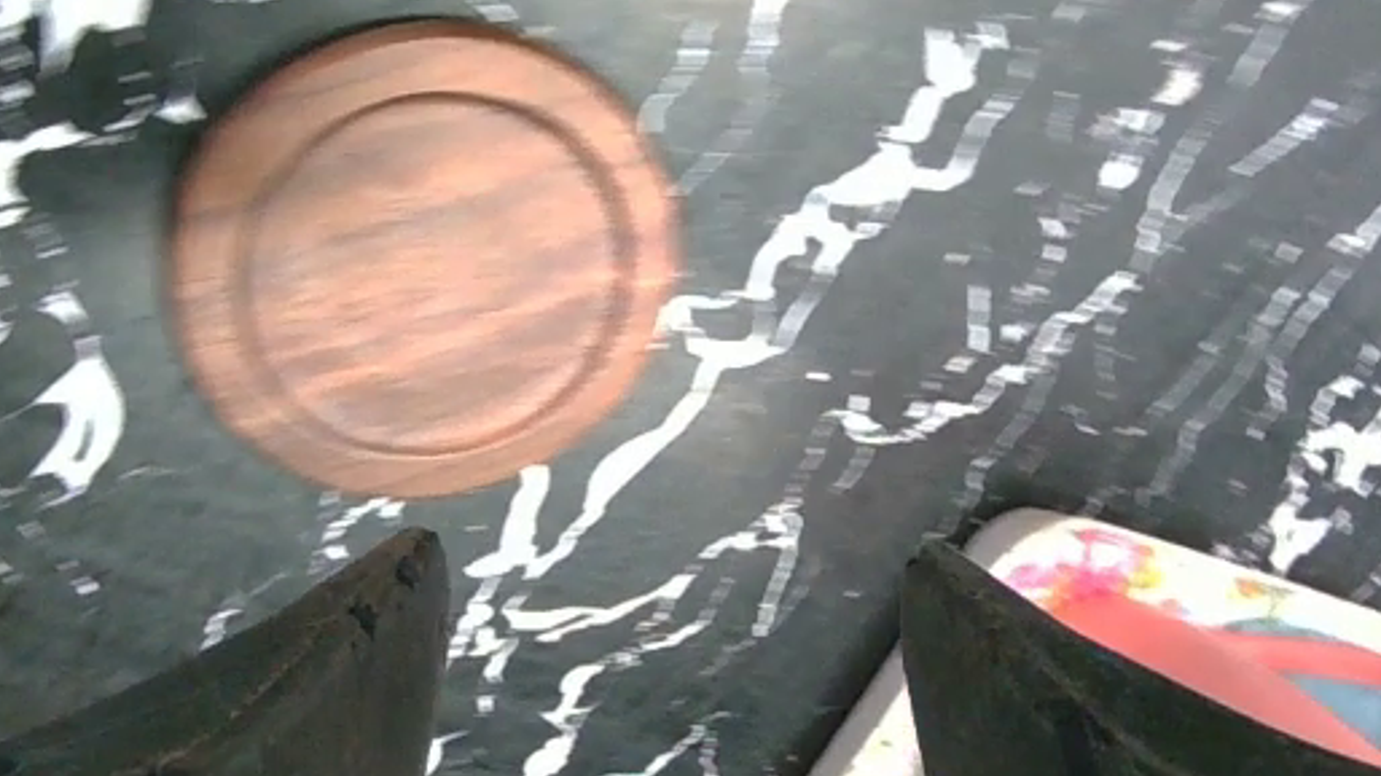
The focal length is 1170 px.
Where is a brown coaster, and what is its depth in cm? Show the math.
Location: (420, 218)
Endpoints: (170, 259), (673, 259)
Span in pixels = 673 - 170 = 503 px
Physical span ≈ 8.7 cm
Distance from the camera = focal length × physical span / span in pixels = 1170 × 8.7 / 503 = 20.2 cm
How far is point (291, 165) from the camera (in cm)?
18.9
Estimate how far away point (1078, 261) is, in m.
0.27
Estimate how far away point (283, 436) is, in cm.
21.1
